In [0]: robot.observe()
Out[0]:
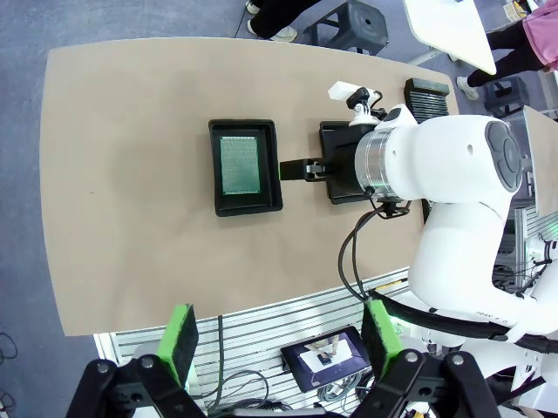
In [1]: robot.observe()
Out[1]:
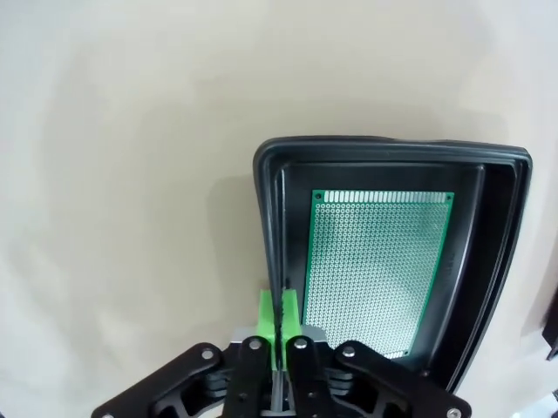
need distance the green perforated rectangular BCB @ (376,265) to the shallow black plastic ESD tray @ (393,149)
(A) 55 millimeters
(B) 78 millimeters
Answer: B
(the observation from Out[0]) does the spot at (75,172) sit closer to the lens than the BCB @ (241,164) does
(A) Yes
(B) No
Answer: A
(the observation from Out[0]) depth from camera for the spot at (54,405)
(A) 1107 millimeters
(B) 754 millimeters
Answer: A
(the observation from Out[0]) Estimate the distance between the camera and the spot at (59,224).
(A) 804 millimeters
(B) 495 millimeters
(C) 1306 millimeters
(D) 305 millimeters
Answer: B
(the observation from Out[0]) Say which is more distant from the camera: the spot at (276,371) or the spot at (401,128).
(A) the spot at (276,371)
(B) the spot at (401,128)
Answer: A
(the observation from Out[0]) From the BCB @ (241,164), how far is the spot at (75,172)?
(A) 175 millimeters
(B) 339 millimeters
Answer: B
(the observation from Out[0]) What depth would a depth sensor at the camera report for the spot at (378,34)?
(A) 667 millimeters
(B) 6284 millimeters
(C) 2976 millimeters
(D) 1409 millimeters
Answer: D
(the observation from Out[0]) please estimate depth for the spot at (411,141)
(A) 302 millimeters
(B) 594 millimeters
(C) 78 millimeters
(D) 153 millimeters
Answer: A
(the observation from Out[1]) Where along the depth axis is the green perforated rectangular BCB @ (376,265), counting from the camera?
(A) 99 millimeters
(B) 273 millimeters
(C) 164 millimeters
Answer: C
